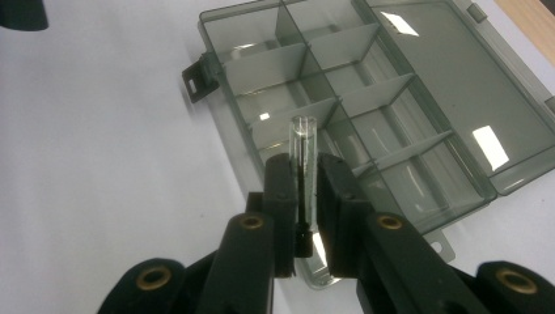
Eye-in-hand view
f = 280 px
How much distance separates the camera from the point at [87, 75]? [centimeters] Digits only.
21.9
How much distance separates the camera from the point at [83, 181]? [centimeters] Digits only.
19.1
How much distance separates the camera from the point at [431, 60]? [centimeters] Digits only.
26.4
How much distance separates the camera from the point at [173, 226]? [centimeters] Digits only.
18.7
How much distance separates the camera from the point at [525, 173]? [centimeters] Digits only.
23.1
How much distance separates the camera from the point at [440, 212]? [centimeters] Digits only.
20.9
